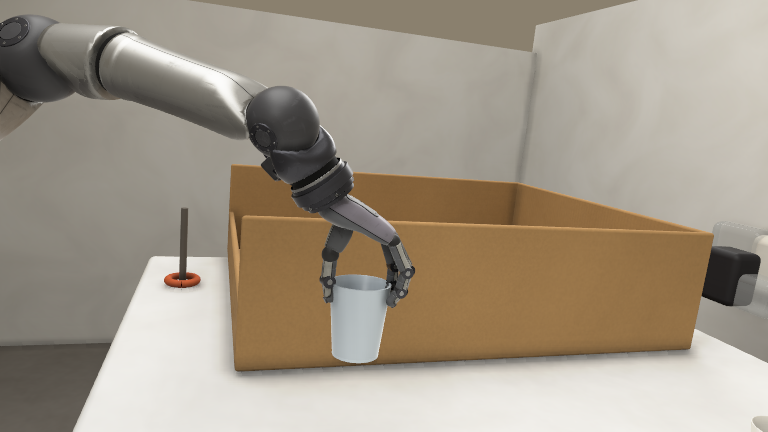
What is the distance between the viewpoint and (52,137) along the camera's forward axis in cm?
230.1

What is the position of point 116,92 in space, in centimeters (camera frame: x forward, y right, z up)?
(54.3, -27.3, 12.6)

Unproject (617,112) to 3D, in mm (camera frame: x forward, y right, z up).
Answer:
(2290, 1004, 445)

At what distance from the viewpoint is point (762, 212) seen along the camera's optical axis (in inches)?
65.65

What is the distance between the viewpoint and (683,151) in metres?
1.958

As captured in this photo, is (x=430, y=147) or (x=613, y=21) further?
(x=430, y=147)

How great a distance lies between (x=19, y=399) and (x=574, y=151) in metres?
2.559

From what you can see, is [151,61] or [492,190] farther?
[492,190]

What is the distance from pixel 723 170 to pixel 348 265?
5.044 ft

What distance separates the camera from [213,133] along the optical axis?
97.96 inches

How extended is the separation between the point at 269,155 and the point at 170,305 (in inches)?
29.33

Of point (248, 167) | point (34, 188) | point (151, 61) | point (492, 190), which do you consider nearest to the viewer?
point (151, 61)

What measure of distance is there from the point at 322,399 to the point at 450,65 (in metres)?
2.263

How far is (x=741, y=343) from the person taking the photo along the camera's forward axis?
5.633 feet

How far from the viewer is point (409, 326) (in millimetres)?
934

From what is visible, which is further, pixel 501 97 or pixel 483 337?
pixel 501 97

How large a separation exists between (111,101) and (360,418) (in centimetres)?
211.1

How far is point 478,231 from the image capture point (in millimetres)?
937

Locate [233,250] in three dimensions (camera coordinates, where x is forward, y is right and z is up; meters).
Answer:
(1.141, -0.323, -0.074)

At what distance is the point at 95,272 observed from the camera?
8.065 feet

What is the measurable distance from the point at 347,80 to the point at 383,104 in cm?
21.8

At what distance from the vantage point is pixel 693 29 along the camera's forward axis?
76.26 inches

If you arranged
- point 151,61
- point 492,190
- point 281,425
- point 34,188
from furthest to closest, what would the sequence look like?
point 34,188, point 492,190, point 281,425, point 151,61
